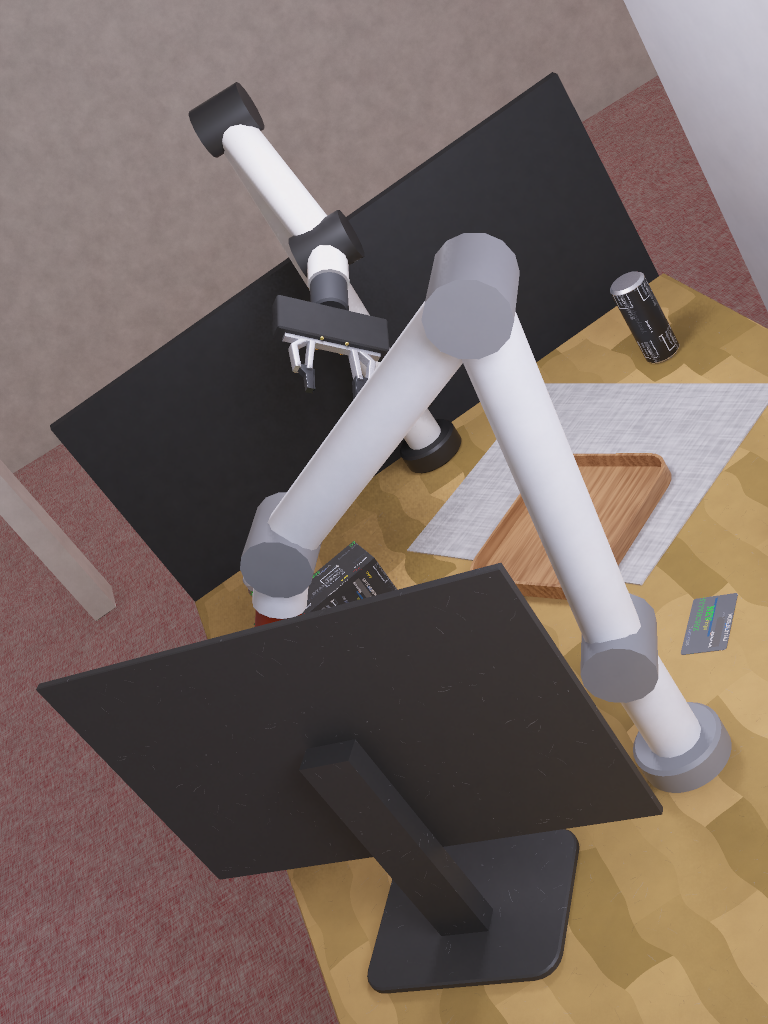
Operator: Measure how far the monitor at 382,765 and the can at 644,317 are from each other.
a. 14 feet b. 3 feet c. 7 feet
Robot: b
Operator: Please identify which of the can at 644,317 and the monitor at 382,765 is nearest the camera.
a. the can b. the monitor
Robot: b
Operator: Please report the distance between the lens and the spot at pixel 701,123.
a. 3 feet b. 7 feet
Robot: b
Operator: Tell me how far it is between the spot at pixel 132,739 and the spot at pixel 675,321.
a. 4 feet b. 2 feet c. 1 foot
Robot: a
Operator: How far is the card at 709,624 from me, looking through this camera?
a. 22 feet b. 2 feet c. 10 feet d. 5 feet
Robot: d
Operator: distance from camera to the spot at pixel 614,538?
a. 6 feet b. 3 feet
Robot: a
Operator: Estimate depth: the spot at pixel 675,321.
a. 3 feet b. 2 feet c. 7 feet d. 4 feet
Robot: c
